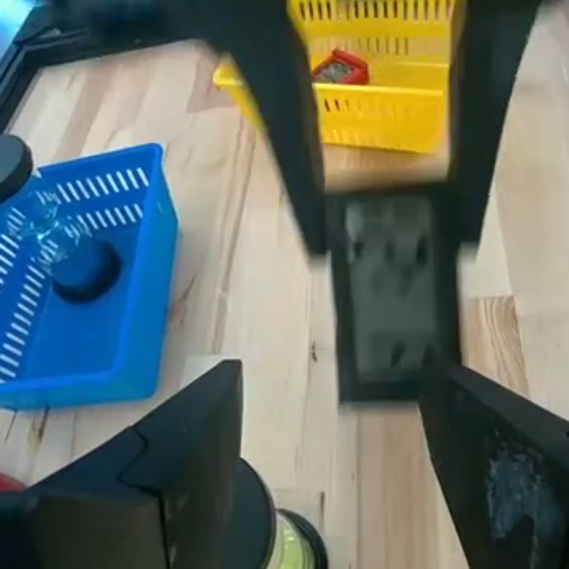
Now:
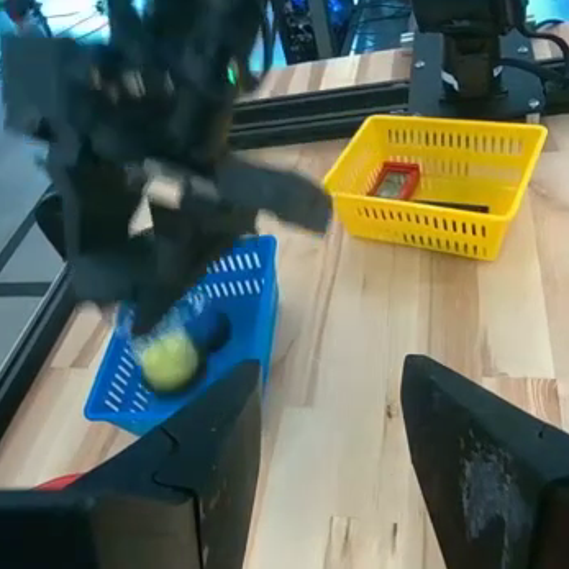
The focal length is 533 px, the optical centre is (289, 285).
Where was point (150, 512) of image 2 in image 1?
on the gripper
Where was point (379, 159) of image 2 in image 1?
hidden
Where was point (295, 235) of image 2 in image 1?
[200, 139]
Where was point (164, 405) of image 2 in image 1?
[40, 367]
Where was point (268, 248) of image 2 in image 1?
[151, 161]
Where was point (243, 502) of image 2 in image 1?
on the gripper
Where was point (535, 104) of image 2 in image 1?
out of view
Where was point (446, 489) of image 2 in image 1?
on the gripper
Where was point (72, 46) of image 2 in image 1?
moved
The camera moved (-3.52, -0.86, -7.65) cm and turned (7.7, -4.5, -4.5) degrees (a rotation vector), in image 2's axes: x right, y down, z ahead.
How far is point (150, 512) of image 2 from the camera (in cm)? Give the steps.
Match in image 1: it moves with the camera, so can't triangulate
Depth ≈ 4.3 cm
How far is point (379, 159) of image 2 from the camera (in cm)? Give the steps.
Match in image 1: hidden, so can't triangulate
Depth ≈ 49.6 cm
